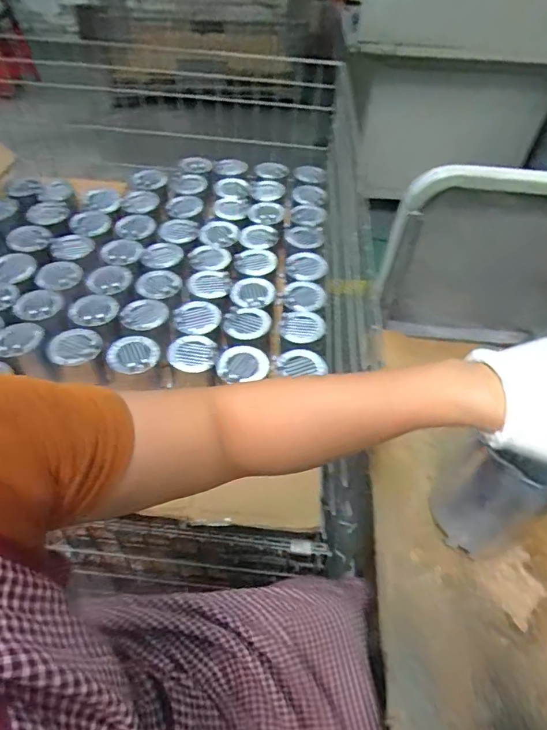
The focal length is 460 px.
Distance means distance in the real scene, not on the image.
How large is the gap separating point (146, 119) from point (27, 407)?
267.2 cm

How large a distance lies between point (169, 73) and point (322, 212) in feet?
2.703

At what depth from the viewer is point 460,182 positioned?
0.484 meters

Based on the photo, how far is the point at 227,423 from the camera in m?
0.356

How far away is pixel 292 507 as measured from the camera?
740mm

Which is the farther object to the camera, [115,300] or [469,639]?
[115,300]

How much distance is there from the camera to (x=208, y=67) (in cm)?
131.4

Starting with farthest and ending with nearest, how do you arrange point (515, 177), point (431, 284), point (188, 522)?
1. point (188, 522)
2. point (431, 284)
3. point (515, 177)

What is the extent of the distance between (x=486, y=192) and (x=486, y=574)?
39.8 cm

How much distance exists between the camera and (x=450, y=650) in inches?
15.79

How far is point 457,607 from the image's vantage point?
42.4cm

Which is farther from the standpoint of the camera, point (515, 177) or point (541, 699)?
point (515, 177)

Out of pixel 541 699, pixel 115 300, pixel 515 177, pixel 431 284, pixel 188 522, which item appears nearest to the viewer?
pixel 541 699

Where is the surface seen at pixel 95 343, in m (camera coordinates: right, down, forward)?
(-0.316, -0.038, 0.817)

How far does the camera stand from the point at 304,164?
134.4 centimetres

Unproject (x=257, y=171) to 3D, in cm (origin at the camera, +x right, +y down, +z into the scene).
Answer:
(-4.2, -51.5, 123.0)

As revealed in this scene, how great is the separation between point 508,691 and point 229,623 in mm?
281

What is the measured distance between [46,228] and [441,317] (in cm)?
86.9

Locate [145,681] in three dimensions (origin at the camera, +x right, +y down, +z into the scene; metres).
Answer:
(-0.114, 0.281, 0.408)

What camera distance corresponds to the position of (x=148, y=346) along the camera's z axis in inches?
33.39

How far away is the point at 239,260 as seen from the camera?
1009 mm

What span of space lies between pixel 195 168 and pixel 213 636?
1.119 metres

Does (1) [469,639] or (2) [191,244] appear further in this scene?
(2) [191,244]
